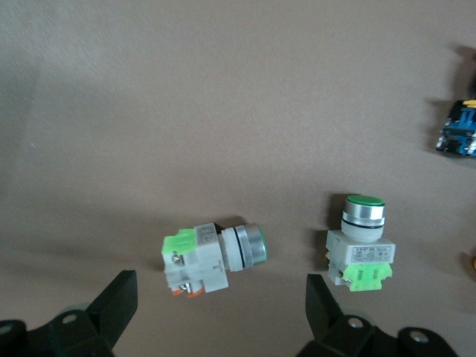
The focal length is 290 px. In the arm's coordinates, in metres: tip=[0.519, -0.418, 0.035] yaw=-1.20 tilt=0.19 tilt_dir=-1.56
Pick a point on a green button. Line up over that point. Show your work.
Green button: pixel (355, 198)
Going straight down, the gripper lands at: (220, 282)
Gap right in the picture: about 0.101 m
Gap up in the picture: about 0.041 m
Picture right, in the arm's axes = (cos(yaw), sin(yaw)) = (cos(-1.20), sin(-1.20)) = (0.362, -0.932)
Picture up, in the arm's axes = (-sin(yaw), cos(yaw)) = (0.932, 0.362)
Move = gap right * picture right + gap up * picture up = 0.101 * (0.362, -0.932) + 0.041 * (0.932, 0.362) = (0.075, -0.079) m
Target = tip + move = (0.519, -0.418) + (0.075, -0.079) = (0.594, -0.497) m
Length of the move = sqrt(0.075^2 + (-0.079)^2) = 0.109 m
Lined up already (within 0.02 m)? 0.109 >= 0.02, so no
